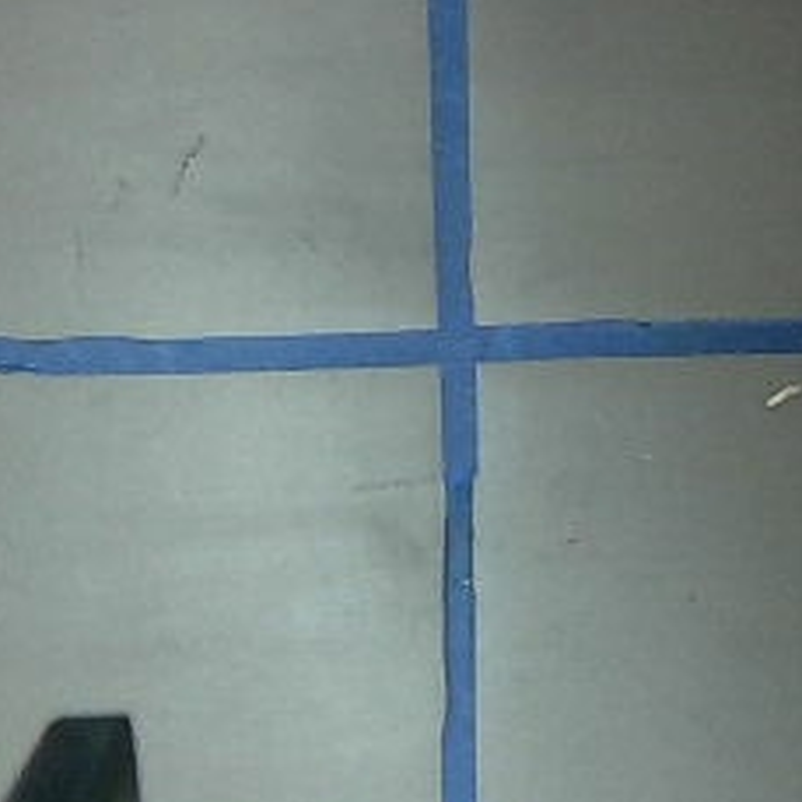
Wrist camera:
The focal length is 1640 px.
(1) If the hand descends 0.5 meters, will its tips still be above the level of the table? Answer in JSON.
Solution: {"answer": false}
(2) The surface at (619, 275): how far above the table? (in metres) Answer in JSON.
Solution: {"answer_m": 0.000}
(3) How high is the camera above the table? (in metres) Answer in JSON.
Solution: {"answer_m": 0.430}
